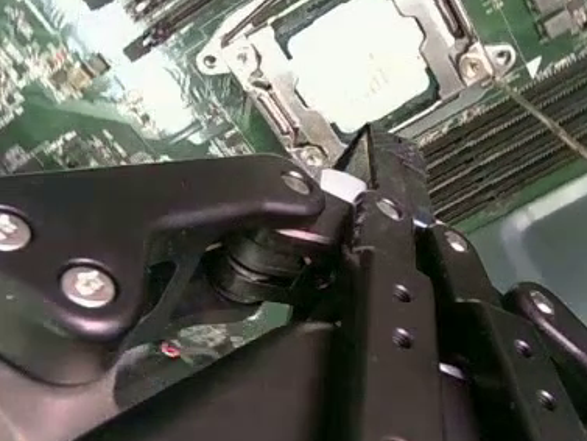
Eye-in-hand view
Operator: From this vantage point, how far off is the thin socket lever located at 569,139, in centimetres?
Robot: 24.2 centimetres.
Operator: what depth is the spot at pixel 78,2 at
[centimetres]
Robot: 22.2 centimetres.
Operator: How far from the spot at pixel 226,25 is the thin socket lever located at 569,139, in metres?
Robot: 0.142 metres.
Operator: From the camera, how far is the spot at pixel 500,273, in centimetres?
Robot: 23.9 centimetres.
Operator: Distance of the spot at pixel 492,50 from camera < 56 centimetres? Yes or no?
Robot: Yes.
